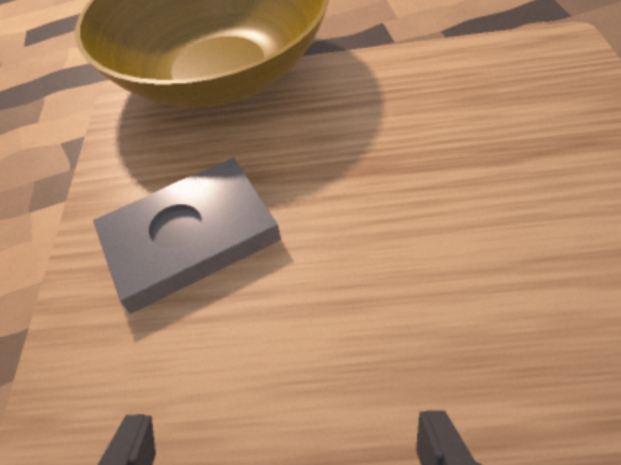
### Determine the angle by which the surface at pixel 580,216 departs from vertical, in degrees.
Approx. 90 degrees.

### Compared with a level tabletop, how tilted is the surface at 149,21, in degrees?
Approx. 49 degrees.

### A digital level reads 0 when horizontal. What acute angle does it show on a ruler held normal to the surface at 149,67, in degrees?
Approx. 55 degrees.

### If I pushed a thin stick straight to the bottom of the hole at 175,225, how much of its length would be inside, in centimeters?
Approx. 0.5 cm.

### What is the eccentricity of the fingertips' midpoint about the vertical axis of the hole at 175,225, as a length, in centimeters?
Approx. 11.8 cm.

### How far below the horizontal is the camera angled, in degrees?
Approx. 55 degrees.

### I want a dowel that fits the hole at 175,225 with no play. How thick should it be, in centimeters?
Approx. 2.7 cm.

